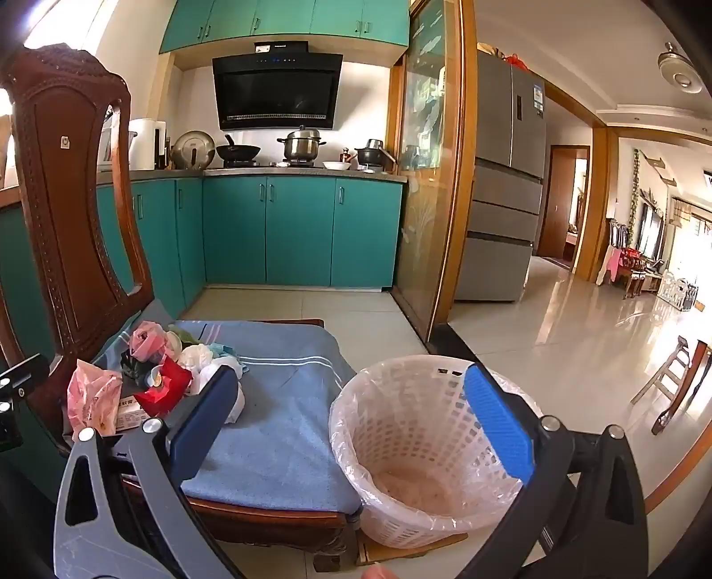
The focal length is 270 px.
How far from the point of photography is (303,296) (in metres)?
1.69

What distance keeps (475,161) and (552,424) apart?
176.1cm

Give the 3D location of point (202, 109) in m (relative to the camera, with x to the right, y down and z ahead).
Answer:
(-1.188, -1.416, 1.566)

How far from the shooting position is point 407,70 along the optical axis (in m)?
1.48

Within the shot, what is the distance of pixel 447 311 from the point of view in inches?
58.91

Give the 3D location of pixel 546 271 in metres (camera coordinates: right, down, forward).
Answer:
(2.588, -0.244, 3.011)

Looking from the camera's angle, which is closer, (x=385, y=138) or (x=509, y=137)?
(x=509, y=137)

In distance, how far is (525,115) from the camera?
1.34 m

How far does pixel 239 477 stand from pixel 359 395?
17.3cm

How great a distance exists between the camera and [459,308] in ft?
5.71

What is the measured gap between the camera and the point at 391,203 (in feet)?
5.37

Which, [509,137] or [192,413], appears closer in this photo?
[192,413]

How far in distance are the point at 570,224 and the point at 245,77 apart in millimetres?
5273

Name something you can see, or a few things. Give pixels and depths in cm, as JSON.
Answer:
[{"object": "white lattice basket", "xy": [414, 428], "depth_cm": 36.8}]

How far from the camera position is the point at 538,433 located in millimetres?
63

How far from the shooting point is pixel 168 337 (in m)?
0.35

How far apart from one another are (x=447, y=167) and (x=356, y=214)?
0.68 m

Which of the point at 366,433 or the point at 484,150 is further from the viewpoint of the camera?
the point at 484,150
